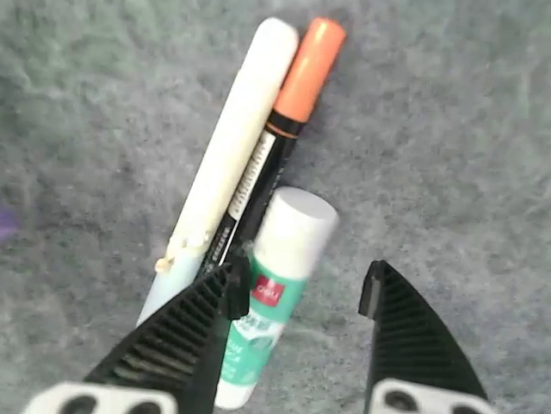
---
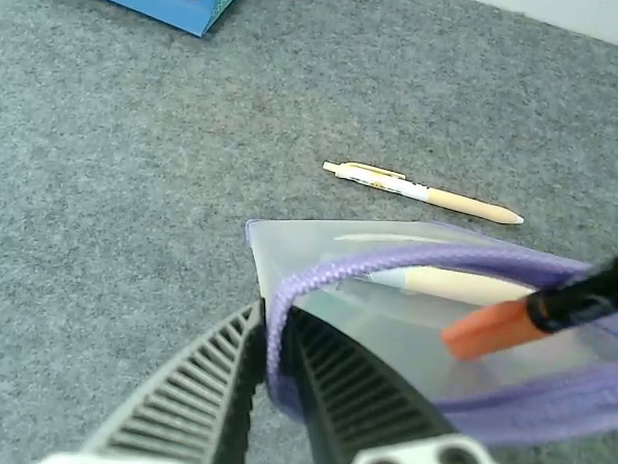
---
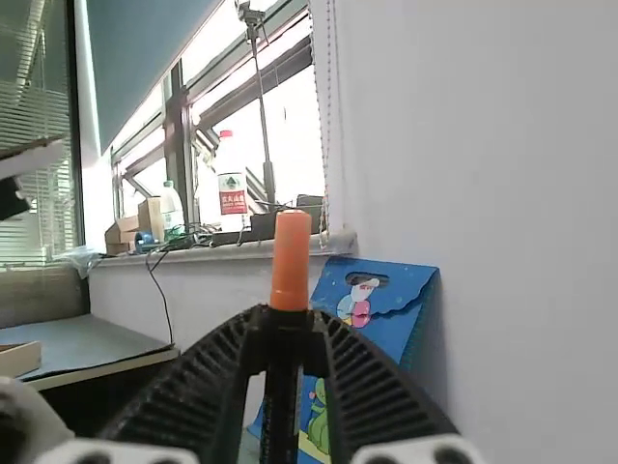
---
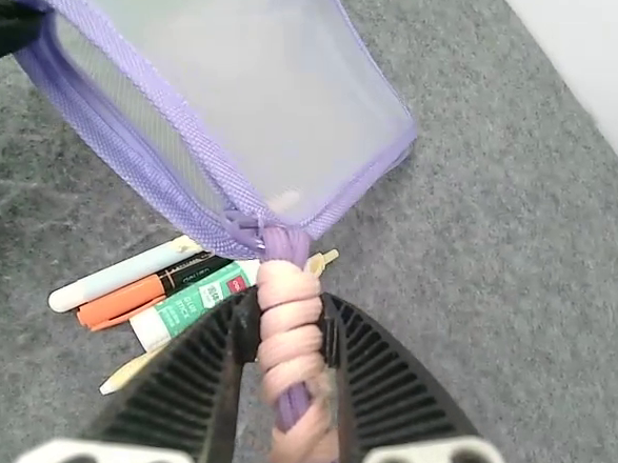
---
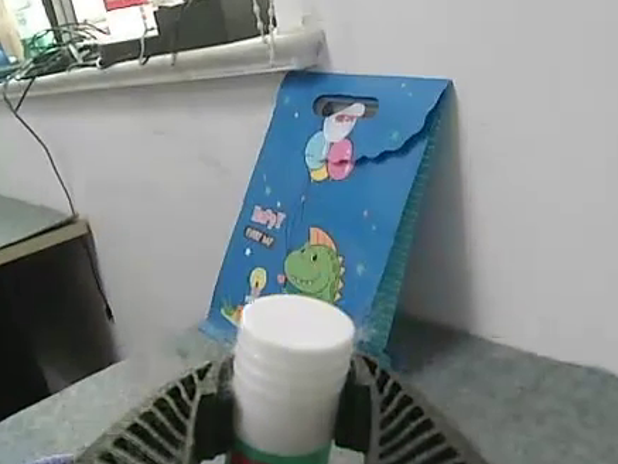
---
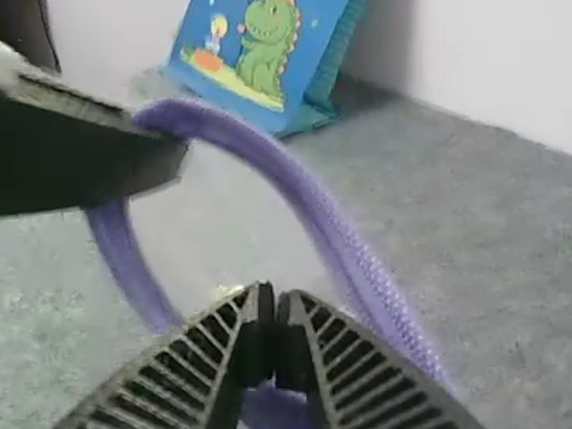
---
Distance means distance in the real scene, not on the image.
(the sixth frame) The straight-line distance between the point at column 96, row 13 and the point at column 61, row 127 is 972 millimetres.
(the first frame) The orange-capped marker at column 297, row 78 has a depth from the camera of 102 millimetres.
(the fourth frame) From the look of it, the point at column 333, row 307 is 119 millimetres from the camera.
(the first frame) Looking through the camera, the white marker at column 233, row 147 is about 109 millimetres away.
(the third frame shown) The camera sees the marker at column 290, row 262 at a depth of 120 millimetres.
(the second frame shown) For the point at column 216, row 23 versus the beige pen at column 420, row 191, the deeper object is the point at column 216, row 23.
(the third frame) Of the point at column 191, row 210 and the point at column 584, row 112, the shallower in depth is the point at column 584, row 112.
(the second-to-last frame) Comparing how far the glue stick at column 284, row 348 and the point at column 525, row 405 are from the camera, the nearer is the glue stick at column 284, row 348.
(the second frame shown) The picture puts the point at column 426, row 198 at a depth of 327 millimetres.
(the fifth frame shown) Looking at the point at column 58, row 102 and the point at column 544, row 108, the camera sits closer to the point at column 544, row 108.
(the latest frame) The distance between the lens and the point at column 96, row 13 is 1031 millimetres.
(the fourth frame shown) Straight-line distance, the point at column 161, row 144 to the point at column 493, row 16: 348 millimetres.
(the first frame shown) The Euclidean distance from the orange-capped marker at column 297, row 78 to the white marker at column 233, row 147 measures 25 millimetres.
